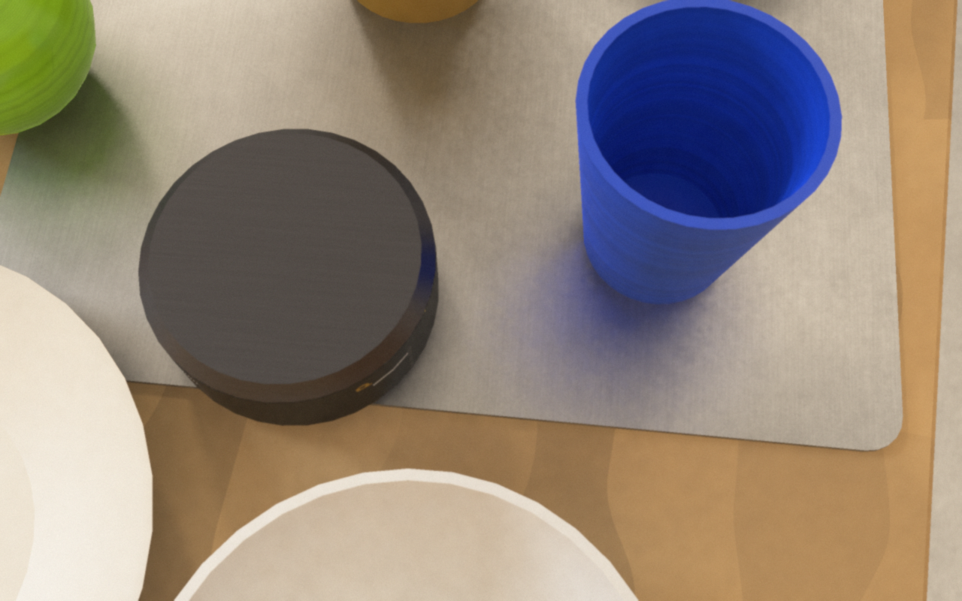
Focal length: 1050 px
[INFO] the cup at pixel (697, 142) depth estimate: 32.3 centimeters
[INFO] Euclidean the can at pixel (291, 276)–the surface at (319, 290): 0.9 centimeters
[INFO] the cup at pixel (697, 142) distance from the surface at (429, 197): 8.7 centimeters
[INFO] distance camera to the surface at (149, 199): 34.1 centimeters
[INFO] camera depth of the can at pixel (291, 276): 29.4 centimeters
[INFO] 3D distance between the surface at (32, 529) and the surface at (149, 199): 10.8 centimeters
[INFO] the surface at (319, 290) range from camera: 29.3 centimeters
